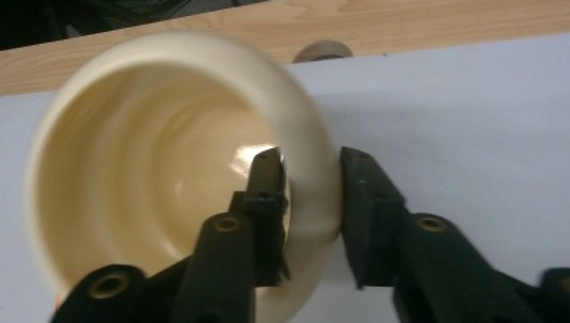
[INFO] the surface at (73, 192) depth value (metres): 0.148
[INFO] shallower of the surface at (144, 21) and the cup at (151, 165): cup at (151, 165)
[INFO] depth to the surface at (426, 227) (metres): 0.070
